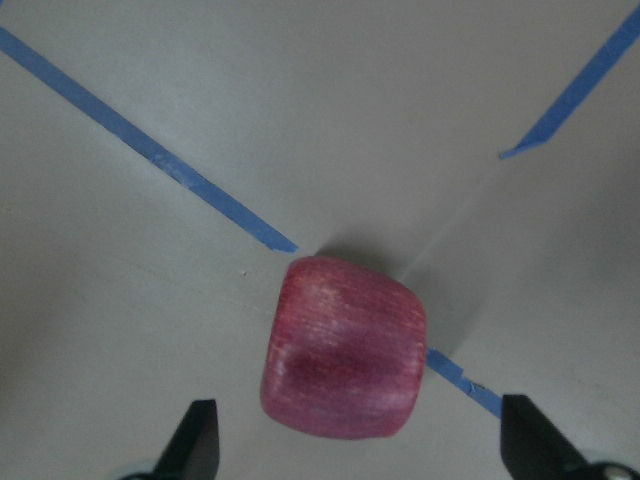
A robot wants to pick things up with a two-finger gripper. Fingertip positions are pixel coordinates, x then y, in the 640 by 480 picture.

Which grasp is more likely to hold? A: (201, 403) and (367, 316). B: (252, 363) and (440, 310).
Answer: B

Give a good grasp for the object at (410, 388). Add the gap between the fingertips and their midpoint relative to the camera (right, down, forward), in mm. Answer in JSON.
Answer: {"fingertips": [[251, 321], [443, 356]], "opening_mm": 87, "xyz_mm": [11, 44, 206]}

